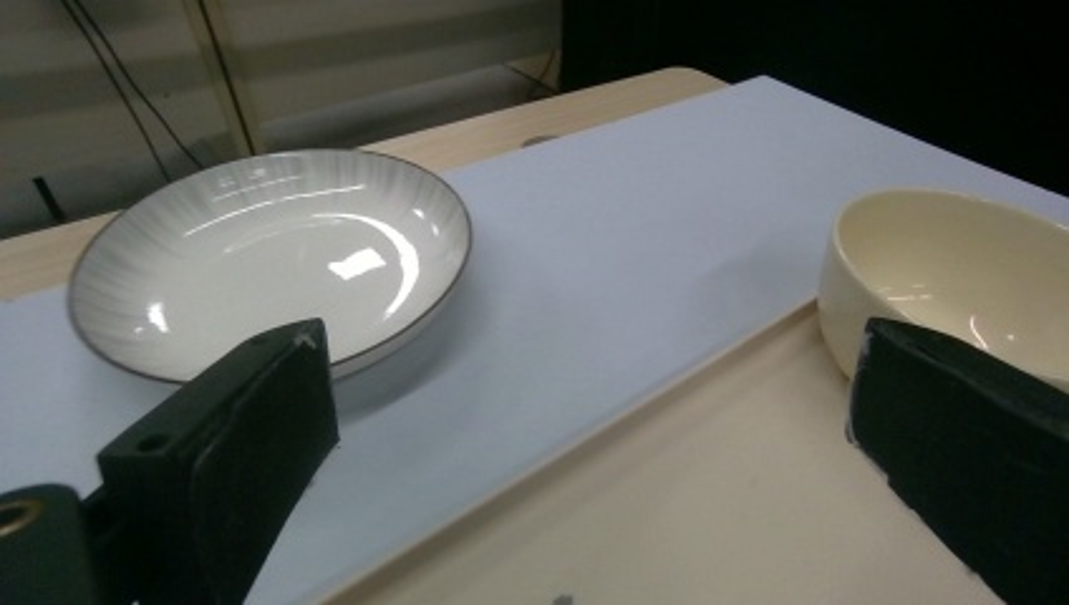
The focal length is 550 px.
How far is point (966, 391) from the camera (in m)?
0.068
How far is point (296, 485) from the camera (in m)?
0.078
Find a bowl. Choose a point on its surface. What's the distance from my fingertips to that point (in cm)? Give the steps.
Where the fingertips would meet: pixel (584, 334), depth ≈ 11.2 cm
Bowl: pixel (296, 235), depth ≈ 30.6 cm
Forward = object depth − fingertip depth = 30.6 − 11.2 = 19.4 cm
Right of the fingertips ≈ -14.3 cm
Down from the fingertips ≈ -4.4 cm
Total distance = √(forward² + right² + down²) = √(19.4² + (-14.3)² + (-4.4)²) = 24.5 cm
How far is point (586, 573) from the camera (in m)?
0.184
